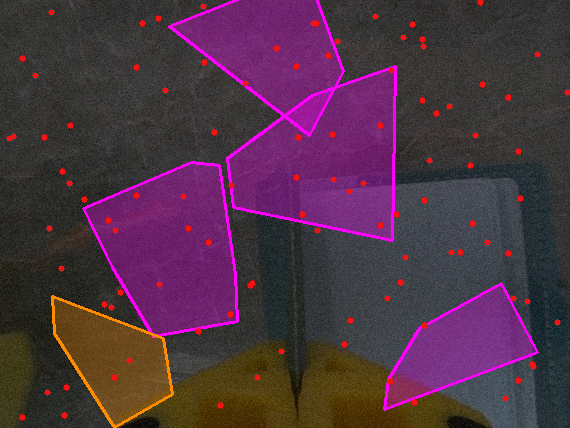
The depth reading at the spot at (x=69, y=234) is 17.5 centimetres.
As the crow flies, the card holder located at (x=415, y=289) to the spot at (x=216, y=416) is 8.9 centimetres.
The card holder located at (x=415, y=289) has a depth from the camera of 14.7 centimetres.
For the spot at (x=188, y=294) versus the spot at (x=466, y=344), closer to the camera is the spot at (x=466, y=344).
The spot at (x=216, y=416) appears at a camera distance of 7.4 centimetres.
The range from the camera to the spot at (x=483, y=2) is 14.2 centimetres.
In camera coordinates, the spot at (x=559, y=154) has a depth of 14.1 centimetres.
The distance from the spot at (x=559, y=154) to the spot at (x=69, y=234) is 17.1 centimetres.
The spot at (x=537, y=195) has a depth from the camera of 14.2 centimetres.
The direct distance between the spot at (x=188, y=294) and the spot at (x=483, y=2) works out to 13.9 centimetres.
